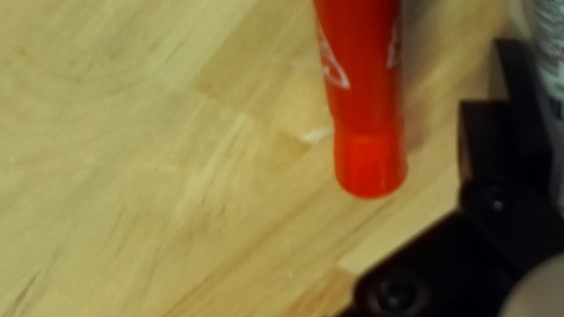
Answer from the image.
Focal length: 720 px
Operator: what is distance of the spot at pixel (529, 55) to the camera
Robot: The photo places the spot at pixel (529, 55) at a depth of 12.5 centimeters.
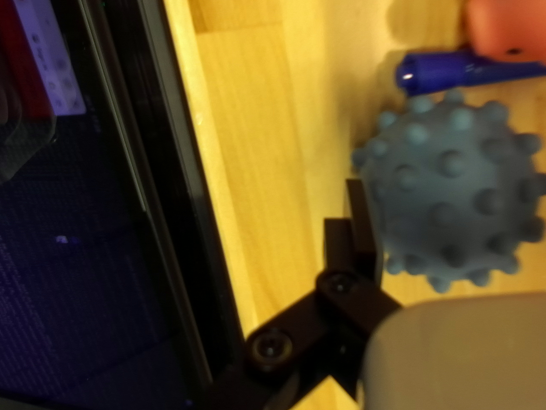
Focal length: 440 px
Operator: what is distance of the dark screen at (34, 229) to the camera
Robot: The photo places the dark screen at (34, 229) at a depth of 19.9 centimeters.
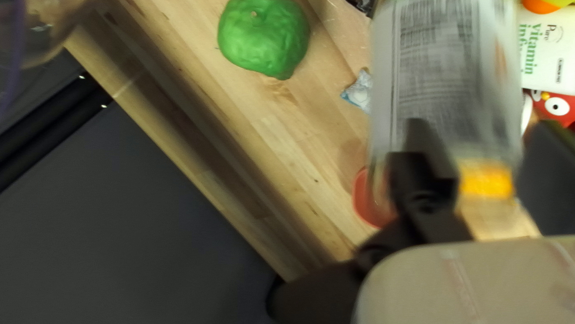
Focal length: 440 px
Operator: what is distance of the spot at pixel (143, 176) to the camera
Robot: The photo places the spot at pixel (143, 176) at a depth of 58.1 centimeters.
